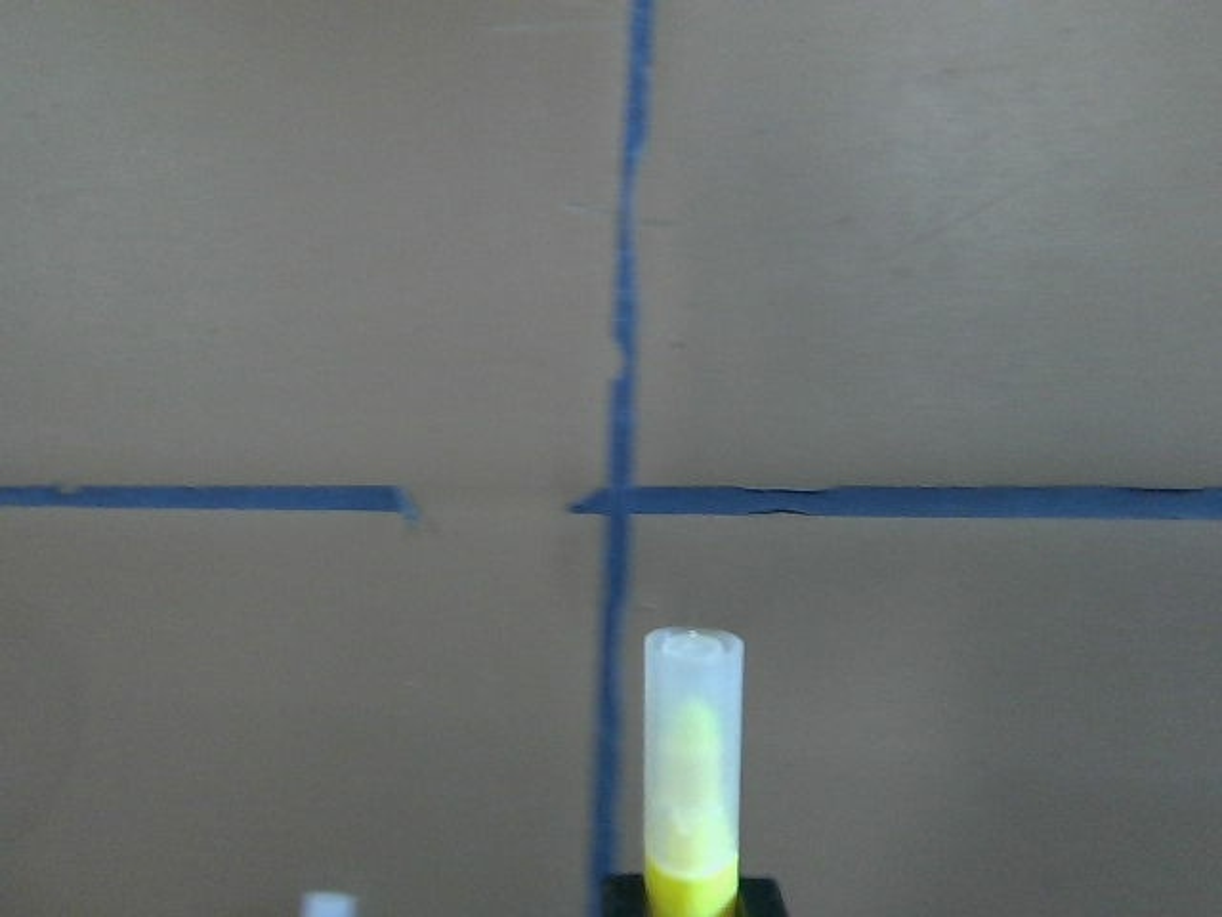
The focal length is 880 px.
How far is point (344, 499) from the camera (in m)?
0.354
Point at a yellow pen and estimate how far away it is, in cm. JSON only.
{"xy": [694, 667], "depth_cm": 13.4}
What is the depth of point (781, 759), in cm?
28.2
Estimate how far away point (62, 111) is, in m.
0.457
